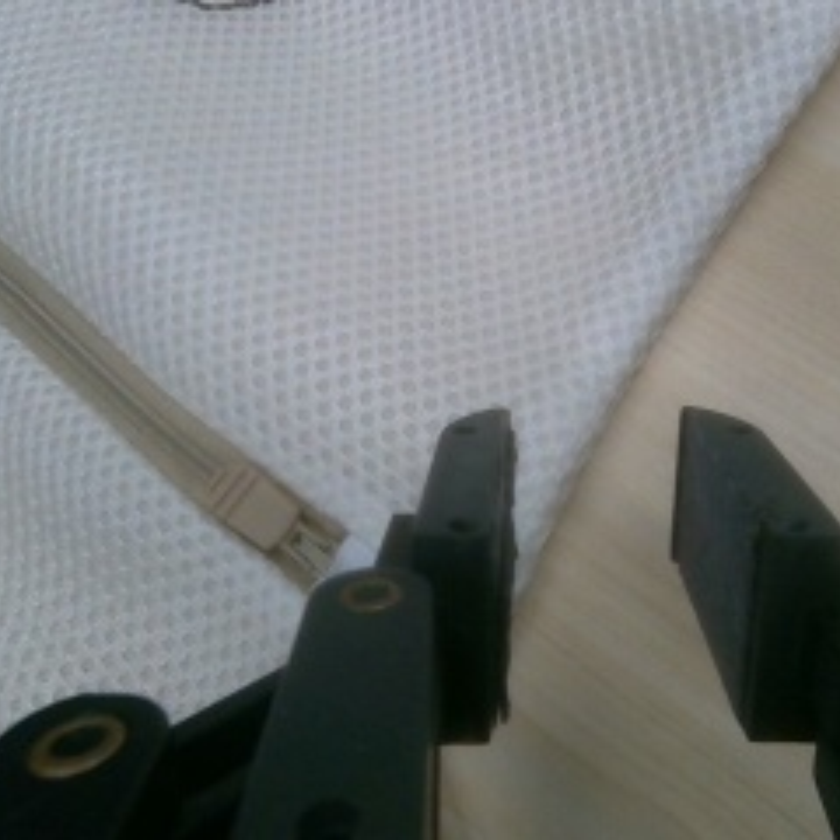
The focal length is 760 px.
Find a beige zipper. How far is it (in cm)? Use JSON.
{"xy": [229, 484], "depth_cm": 13.5}
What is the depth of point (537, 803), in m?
0.12
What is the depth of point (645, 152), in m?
0.14
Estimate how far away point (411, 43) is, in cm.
15.6
